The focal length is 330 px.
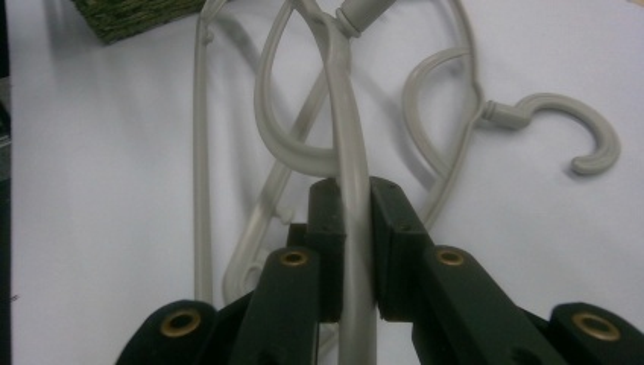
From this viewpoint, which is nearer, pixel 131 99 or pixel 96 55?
pixel 131 99

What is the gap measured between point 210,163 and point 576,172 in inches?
9.04

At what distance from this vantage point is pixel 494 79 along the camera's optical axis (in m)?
0.245

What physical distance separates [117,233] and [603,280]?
0.876 ft

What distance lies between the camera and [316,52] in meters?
0.275

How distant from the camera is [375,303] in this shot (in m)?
0.081

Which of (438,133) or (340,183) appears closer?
(340,183)

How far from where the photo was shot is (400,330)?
0.521 ft

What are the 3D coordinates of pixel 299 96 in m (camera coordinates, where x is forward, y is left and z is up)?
(0.249, 0.016, 0.064)

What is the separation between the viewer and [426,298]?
0.067 metres

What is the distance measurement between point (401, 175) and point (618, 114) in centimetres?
15.5

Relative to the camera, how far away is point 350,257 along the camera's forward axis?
0.083 metres

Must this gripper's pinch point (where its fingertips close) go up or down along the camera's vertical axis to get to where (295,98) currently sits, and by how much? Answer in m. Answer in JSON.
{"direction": "up", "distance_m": 0.070}

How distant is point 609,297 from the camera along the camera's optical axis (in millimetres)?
160

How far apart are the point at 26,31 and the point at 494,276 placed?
0.450 metres

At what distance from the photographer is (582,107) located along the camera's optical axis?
217 mm

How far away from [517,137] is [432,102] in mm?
60

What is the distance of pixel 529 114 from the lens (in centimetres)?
21.0

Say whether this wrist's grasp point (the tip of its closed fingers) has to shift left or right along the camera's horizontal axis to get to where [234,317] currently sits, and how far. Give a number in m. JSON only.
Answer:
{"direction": "left", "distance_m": 0.025}

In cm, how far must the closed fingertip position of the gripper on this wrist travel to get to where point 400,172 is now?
10.3

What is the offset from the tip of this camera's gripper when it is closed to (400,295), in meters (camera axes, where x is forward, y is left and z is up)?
(-0.037, -0.009, -0.020)

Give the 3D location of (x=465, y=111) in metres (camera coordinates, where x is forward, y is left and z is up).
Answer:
(0.227, -0.099, 0.048)

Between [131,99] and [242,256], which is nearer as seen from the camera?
[242,256]

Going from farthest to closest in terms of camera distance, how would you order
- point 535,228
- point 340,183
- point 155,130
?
1. point 155,130
2. point 535,228
3. point 340,183

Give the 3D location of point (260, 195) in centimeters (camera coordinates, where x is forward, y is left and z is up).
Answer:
(20.3, 3.7, -0.8)

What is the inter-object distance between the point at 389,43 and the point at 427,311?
0.254 meters

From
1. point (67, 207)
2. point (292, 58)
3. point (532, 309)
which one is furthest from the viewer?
point (292, 58)
